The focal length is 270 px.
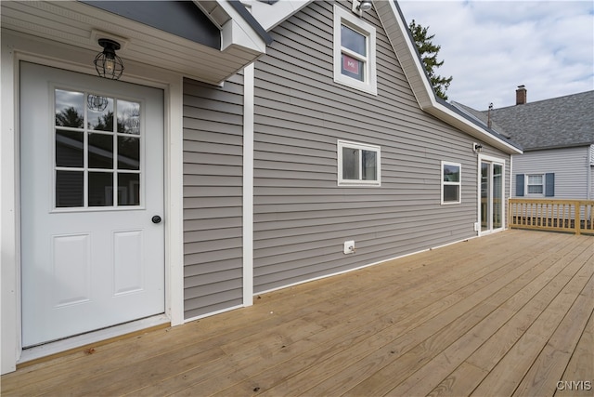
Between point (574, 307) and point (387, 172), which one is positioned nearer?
point (574, 307)

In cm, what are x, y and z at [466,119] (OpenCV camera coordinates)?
(374, -174, 603)

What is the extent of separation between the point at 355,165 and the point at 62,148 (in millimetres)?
3417

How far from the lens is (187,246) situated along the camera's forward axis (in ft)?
8.11

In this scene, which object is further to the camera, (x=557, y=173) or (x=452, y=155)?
(x=557, y=173)

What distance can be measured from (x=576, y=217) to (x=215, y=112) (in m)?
9.74

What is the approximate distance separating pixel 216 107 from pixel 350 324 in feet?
7.80

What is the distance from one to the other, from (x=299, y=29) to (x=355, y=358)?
365 centimetres

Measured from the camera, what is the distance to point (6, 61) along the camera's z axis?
1.73 m

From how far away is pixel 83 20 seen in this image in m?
1.64

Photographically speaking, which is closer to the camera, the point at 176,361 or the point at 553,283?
the point at 176,361

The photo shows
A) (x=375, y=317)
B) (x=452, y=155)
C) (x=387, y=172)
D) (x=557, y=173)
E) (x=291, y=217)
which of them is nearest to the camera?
(x=375, y=317)

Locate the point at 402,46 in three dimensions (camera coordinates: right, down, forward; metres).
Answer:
(1.84, -2.65, 4.77)

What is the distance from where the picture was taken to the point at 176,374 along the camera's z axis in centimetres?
176

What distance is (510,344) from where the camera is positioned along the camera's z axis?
2115 millimetres

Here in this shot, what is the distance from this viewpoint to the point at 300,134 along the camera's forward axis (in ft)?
11.4

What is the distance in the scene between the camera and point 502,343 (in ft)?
6.99

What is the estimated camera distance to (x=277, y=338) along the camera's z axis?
7.22 ft

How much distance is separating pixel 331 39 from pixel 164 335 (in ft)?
13.3

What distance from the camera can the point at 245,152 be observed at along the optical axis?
9.31ft

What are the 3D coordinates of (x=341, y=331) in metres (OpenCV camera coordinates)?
(0.37, 1.13, 2.32)

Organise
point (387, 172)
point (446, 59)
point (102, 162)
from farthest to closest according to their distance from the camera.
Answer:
point (446, 59) > point (387, 172) > point (102, 162)

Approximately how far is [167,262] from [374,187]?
3.28m
